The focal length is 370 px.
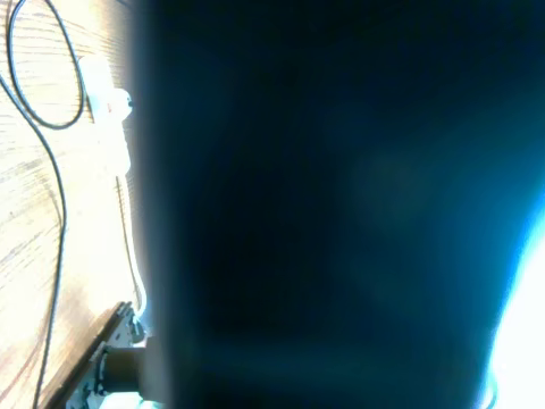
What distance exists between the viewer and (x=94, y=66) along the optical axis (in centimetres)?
61.0

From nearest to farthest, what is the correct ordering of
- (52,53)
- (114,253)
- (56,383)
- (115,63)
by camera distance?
(56,383), (52,53), (114,253), (115,63)

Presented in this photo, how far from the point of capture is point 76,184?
1.789ft

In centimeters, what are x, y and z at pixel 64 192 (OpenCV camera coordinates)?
(-30.0, -1.7, 51.3)

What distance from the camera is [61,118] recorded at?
1.704 ft

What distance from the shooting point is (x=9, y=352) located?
1.273 ft

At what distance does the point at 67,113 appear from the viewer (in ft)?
1.751

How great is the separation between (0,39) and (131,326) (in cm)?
48.9

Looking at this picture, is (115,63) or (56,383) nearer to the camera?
(56,383)

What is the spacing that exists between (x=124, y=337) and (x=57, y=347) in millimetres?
161

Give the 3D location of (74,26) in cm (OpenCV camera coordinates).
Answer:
(-31.6, -28.4, 56.9)

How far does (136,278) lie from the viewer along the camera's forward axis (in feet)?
2.444

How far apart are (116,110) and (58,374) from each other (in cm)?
42.0

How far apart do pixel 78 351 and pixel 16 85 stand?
1.222ft

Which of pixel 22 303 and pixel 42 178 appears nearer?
pixel 22 303

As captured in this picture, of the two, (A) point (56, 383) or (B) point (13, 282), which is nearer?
(B) point (13, 282)

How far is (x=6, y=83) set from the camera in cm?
40.6

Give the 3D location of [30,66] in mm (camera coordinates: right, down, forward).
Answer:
(-312, -178, 455)

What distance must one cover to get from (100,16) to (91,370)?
606 mm

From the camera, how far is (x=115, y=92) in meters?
0.632

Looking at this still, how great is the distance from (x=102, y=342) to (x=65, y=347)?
0.073 meters

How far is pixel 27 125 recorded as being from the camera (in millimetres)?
443

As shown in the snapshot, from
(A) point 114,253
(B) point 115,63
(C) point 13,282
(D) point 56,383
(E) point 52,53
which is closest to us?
(C) point 13,282
